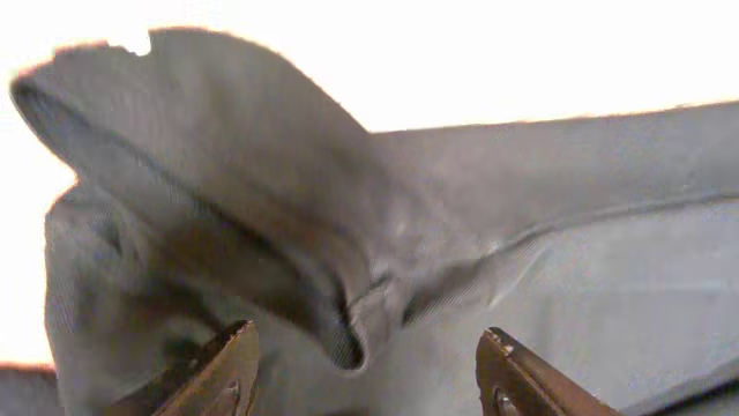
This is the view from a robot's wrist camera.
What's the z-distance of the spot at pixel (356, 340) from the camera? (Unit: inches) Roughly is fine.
6 inches
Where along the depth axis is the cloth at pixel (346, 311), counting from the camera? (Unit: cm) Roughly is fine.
15 centimeters
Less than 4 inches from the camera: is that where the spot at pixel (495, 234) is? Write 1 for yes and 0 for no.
0
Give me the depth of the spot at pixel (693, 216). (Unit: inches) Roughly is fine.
7 inches
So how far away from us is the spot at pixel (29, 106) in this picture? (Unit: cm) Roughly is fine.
13 centimeters
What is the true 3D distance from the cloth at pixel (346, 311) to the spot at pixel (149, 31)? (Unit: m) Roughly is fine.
0.14 meters
